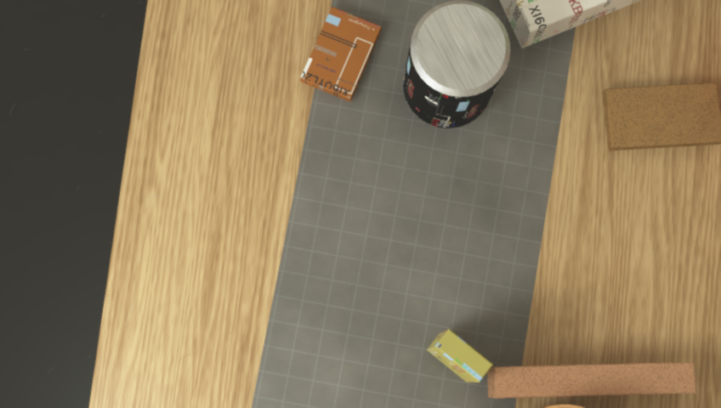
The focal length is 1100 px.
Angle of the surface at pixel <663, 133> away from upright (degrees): 90°
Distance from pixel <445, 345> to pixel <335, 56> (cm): 26.4 centimeters
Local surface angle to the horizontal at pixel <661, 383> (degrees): 0°
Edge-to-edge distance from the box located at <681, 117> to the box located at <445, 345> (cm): 20.7 centimeters
